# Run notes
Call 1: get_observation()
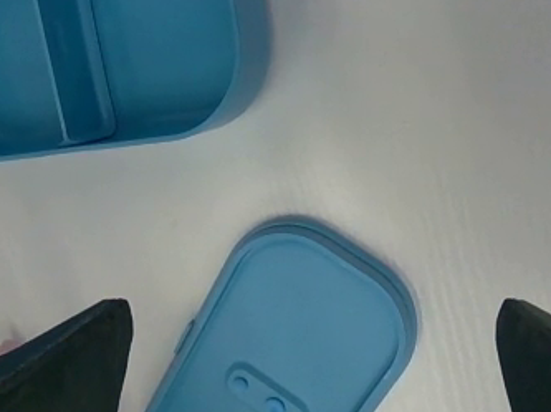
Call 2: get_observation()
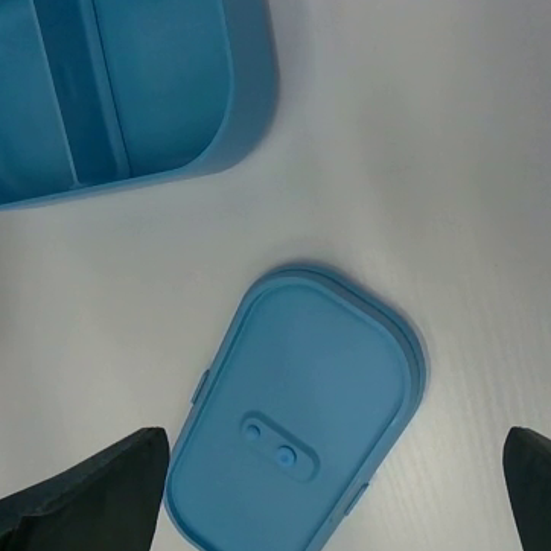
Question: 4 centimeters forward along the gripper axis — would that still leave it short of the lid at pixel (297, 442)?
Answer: Yep.

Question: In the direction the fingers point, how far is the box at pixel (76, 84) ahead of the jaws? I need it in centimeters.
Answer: Approx. 20.0 centimeters.

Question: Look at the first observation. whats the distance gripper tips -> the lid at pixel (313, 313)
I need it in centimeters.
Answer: Approx. 16.6 centimeters.

